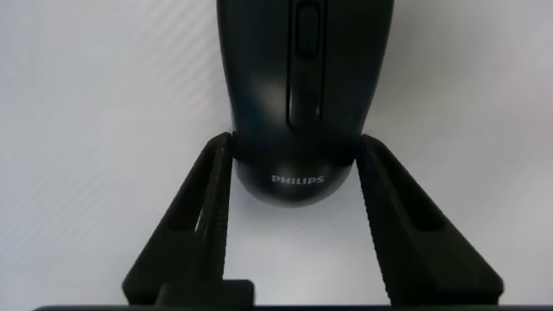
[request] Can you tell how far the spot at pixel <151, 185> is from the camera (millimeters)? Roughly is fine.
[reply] 155 millimetres.
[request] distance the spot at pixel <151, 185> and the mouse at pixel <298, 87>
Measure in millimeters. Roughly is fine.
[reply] 103 millimetres.
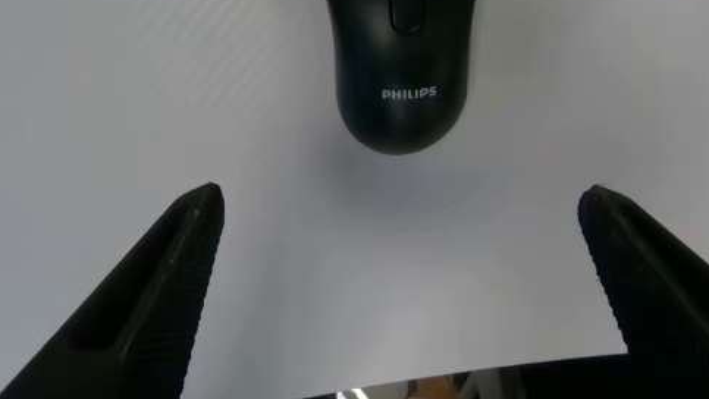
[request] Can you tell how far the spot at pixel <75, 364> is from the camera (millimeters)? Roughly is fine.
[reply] 70 millimetres.
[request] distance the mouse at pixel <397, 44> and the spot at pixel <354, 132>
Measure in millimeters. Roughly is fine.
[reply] 46 millimetres.
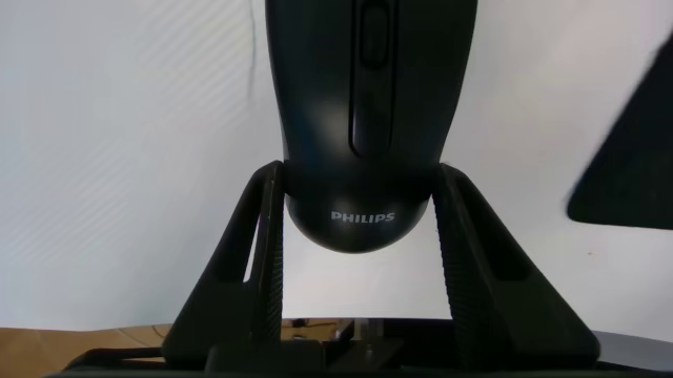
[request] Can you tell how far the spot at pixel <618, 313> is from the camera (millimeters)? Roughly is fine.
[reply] 297 millimetres.
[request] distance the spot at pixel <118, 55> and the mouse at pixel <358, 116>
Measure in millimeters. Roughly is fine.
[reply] 146 millimetres.
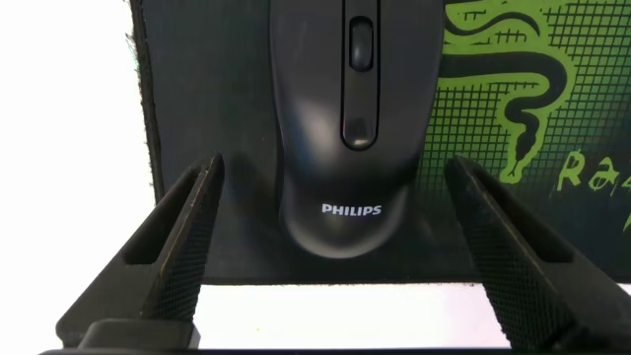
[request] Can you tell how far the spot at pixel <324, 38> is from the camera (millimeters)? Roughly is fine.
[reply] 94 millimetres.
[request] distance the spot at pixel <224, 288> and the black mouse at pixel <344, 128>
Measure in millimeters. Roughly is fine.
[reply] 107 millimetres.
